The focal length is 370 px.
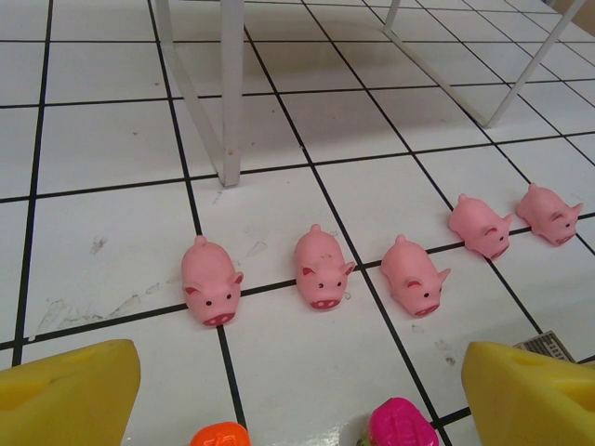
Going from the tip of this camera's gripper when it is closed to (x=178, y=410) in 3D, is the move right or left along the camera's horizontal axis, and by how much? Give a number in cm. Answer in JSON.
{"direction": "left", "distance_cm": 5.9}

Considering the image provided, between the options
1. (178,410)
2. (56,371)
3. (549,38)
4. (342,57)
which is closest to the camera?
(56,371)

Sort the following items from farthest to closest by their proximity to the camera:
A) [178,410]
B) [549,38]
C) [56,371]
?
[549,38]
[178,410]
[56,371]

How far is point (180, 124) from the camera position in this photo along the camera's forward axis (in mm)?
307

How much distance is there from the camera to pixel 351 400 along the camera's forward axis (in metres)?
0.20

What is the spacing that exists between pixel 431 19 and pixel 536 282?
1.443ft

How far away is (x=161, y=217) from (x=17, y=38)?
25.8cm

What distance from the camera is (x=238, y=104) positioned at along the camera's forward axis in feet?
0.72

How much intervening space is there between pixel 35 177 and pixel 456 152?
0.35 metres

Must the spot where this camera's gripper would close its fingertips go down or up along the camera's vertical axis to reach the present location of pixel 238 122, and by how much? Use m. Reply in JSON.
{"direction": "up", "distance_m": 0.098}

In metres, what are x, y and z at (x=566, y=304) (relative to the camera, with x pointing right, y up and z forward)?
(0.193, -0.056, 0.259)

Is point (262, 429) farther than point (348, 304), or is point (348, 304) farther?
point (348, 304)

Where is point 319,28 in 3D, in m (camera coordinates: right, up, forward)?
(0.030, 0.247, 0.459)

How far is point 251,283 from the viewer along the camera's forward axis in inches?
9.00

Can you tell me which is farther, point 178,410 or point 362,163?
point 362,163

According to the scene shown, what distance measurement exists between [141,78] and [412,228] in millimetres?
275

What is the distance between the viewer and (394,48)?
45.9 cm

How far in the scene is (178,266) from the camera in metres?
0.23

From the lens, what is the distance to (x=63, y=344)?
0.621ft

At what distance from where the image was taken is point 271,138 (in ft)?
1.03

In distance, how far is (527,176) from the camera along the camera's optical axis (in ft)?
1.13

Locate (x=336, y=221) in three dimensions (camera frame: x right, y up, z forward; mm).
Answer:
(30, 3, 271)

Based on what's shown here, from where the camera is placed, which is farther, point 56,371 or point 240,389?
point 240,389

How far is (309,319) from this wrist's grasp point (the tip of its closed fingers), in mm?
129

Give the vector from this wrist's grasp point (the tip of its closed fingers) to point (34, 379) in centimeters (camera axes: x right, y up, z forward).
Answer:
(-5.2, 0.4, -2.3)

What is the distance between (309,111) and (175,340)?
9.42 inches

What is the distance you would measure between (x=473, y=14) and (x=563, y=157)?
338mm
